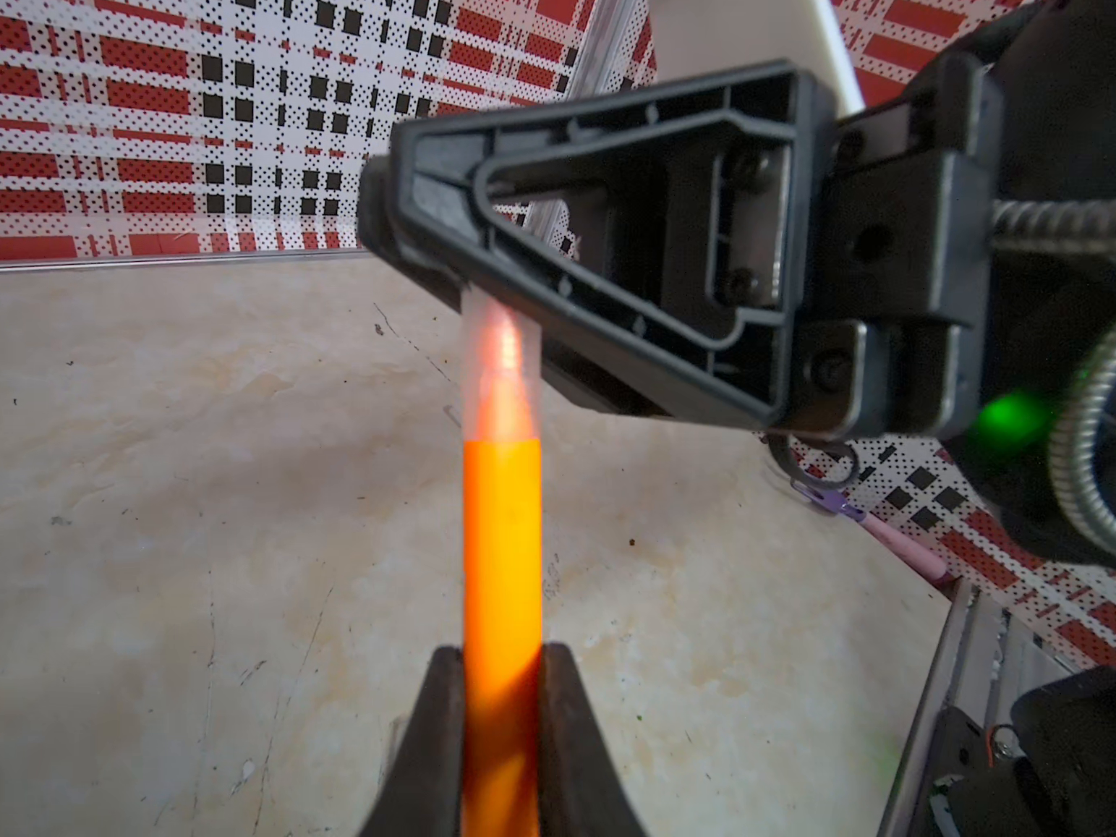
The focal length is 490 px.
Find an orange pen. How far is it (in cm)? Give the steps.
Location: (502, 459)
Edges: (464, 562), (541, 562)
Span in pixels = 541 − 464 = 77 px
Actual span ≈ 1.3 cm
Distance = focal length × actual span / span in pixels = 490 × 1.3 / 77 = 8.3 cm
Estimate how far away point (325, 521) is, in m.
0.353
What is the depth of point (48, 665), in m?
0.245
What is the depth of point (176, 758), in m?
0.235
